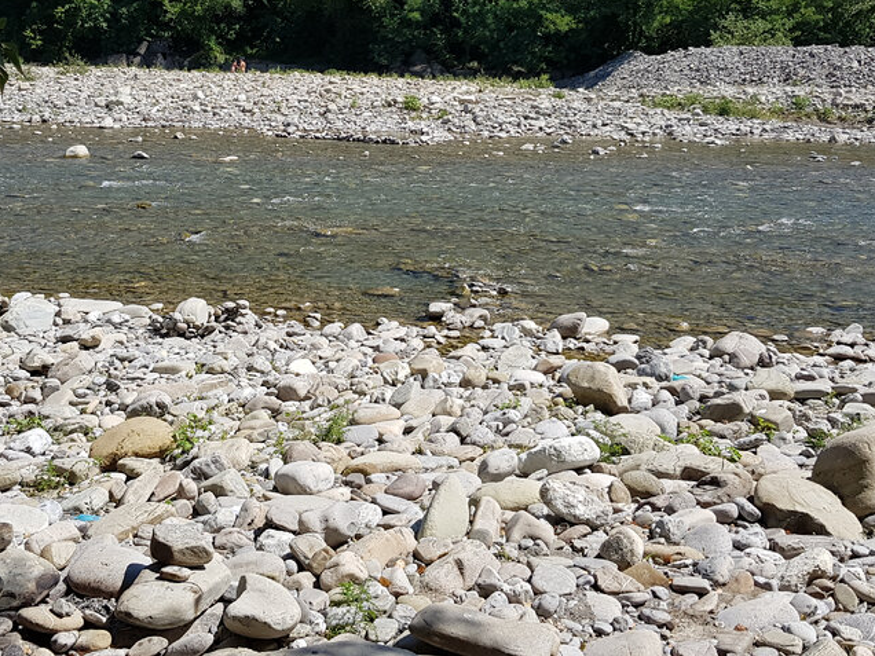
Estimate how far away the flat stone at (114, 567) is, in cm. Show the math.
Endpoints: (68, 564), (151, 564)
Actual span: about 26.8 cm
Span in the image = 151 - 68 = 83 px
Focal length: about 1100 px
Distance from the camera = focal length * actual span / span in the image = 1100 * 26.8 / 83 = 355.2 cm
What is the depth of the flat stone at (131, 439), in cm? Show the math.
Endpoints: (89, 449), (172, 432)
Actual span: about 38.7 cm
Span in the image = sqrt((172 - 89)^2 + (449 - 432)^2) = 85 px
Distance from the camera = focal length * actual span / span in the image = 1100 * 38.7 / 85 = 500.8 cm
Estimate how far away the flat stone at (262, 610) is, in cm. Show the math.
Endpoints: (237, 597), (294, 629)
Actual span: about 18.9 cm
Span in the image = sqrt((294 - 237)^2 + (629 - 597)^2) = 65 px
Distance from the camera = focal length * actual span / span in the image = 1100 * 18.9 / 65 = 319.8 cm
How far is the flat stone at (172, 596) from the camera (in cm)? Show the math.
Endpoints: (114, 612), (230, 584)
Actual span: about 35.7 cm
Span in the image = sqrt((230 - 114)^2 + (612 - 584)^2) = 119 px
Distance from the camera = focal length * actual span / span in the image = 1100 * 35.7 / 119 = 330.0 cm
